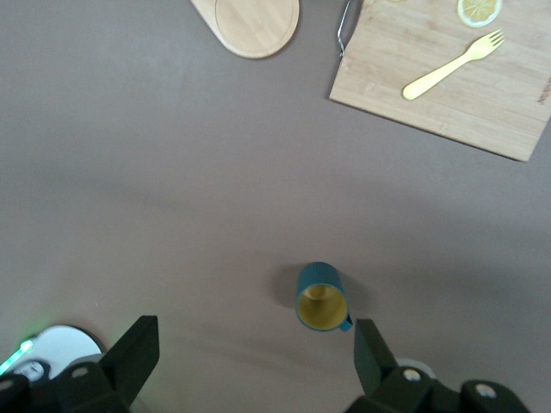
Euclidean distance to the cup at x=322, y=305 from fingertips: 42.6 cm
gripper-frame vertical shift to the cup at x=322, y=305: 13.6 cm down
